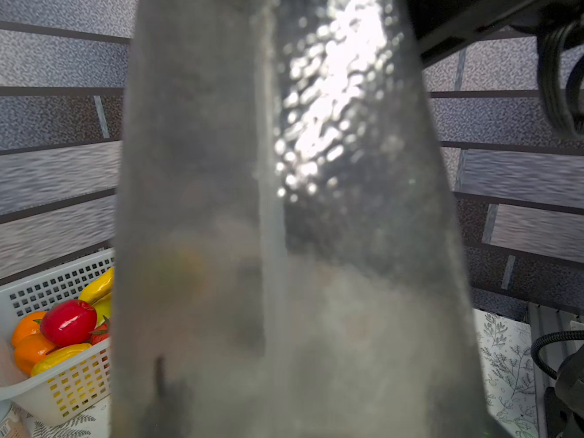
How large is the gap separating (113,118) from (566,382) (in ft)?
2.533

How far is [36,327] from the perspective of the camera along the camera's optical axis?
0.465 m

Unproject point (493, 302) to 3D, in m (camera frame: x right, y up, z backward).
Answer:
(0.421, -0.163, -0.596)

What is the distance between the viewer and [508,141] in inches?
20.11

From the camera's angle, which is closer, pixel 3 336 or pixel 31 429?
pixel 31 429

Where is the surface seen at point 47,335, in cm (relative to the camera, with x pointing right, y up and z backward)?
(-32.4, -14.5, -41.0)

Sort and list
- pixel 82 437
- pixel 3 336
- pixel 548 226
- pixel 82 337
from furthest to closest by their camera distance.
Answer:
pixel 548 226, pixel 3 336, pixel 82 337, pixel 82 437

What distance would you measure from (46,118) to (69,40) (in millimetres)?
133

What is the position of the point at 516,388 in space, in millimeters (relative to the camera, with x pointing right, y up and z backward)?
(312, -221, -395)

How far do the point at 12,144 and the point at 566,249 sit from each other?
94.2cm

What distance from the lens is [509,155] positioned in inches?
20.27

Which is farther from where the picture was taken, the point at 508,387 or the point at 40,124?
the point at 40,124

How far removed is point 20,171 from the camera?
1.672 ft

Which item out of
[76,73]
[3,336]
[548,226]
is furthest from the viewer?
[76,73]

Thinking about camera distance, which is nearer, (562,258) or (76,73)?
(562,258)

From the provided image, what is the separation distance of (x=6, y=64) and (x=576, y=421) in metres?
0.857

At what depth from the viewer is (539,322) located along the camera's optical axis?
513mm

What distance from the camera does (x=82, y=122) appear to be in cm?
56.9

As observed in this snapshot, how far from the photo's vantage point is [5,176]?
496mm

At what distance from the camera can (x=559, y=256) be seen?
20.11 inches

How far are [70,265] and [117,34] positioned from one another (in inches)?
16.31

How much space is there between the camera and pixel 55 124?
1.759ft

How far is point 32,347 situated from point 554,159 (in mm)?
846
